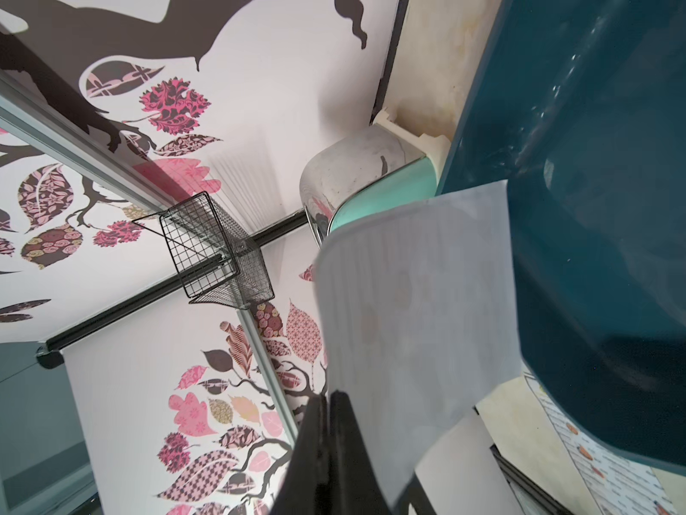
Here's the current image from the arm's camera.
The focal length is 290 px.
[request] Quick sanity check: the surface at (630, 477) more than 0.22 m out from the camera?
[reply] Yes.
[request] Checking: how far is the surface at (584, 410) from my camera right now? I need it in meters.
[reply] About 0.268 m.
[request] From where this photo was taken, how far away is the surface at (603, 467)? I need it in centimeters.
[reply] About 38.1 cm.
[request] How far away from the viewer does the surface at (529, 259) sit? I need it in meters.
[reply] About 0.320 m.
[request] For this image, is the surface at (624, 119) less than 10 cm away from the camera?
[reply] No.
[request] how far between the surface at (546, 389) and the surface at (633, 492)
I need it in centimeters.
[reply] About 20.2 cm.
